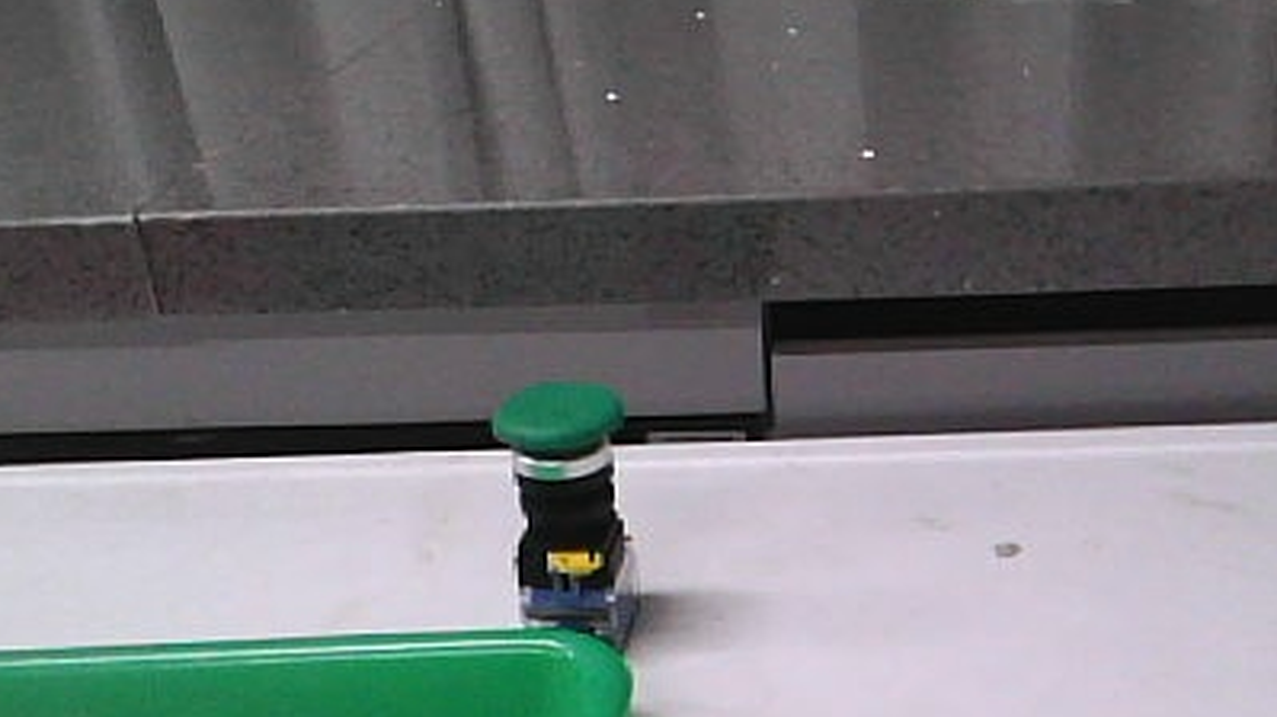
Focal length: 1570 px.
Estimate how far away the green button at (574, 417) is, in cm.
44.2
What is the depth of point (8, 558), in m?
0.56
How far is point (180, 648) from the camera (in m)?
0.44
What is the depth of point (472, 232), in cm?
56.8
